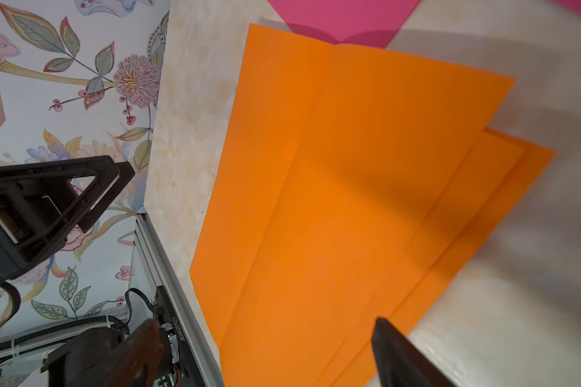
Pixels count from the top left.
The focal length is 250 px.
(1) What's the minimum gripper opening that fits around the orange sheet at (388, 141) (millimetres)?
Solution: Something like 95 mm.
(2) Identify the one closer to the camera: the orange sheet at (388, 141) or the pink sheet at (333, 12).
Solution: Closer: the orange sheet
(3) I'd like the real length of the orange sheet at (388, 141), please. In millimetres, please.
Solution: around 313 mm
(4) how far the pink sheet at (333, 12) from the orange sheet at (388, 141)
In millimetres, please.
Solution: Close to 100 mm.
